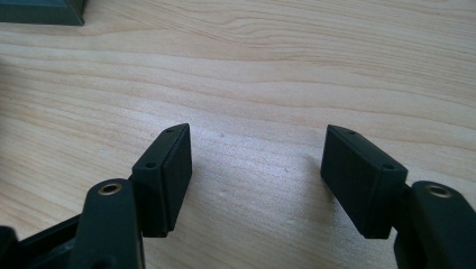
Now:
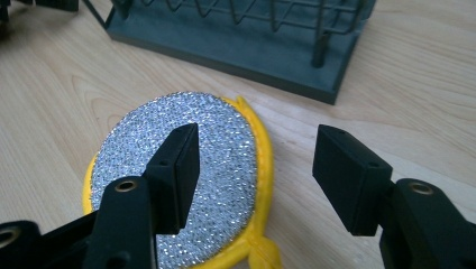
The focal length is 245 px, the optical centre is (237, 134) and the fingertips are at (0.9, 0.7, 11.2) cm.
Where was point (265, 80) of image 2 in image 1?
out of view
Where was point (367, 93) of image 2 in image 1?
[118, 9]
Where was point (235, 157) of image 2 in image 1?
out of view
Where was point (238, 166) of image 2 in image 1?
out of view
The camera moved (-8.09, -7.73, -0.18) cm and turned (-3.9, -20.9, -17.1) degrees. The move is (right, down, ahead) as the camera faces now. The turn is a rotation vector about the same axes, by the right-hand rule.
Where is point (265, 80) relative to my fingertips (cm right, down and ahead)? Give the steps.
Match in image 1: out of view, so can't triangulate
Depth ≈ 18.4 cm
Right of the camera = (x − centre x) × depth ÷ focal length = (265 − 237) × 18.4 ÷ 245 = 2.1 cm
Down from the camera = (y − centre y) × depth ÷ focal length = (80 − 134) × 18.4 ÷ 245 = -4.1 cm
From the fingertips = (right, down, depth) − fingertips = (2.1, -4.1, 18.4) − (0.9, 0.7, 11.2) = (1.2, -4.8, 7.2) cm
Between the fingers? no
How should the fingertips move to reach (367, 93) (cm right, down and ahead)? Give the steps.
Match in image 1: (118, 9)
Lens distortion: small
Corrected for the turn = (118, 9) rotated by (3.9, 20.9, 17.1) degrees = (253, -18)
Shift in x = 253 − 367 = -114 px
Pixels from centre = 253 − 237 = 16 px
Depth = (focal length × move right − pixels from centre × move ahead) ÷ shift = (245 × (-8.09) − 16 × (-0.18)) ÷ (-114) = (-1982.05 − (-2.88)) ÷ (-114) = -1979.17 ÷ (-114) = 17.4 cm
Right of the camera = (x − centre x) × depth ÷ focal length = (367 − 237) × 17.4 ÷ 245 = 9.2 cm
Down from the camera = (y − centre y) × depth ÷ focal length = (93 − 134) × 17.4 ÷ 245 = -2.9 cm
From the fingertips = (right, down, depth) − fingertips = (9.2, -2.9, 17.4) − (0.9, 0.7, 11.2) = (8.3, -3.6, 6.2) cm
Between the fingers? no
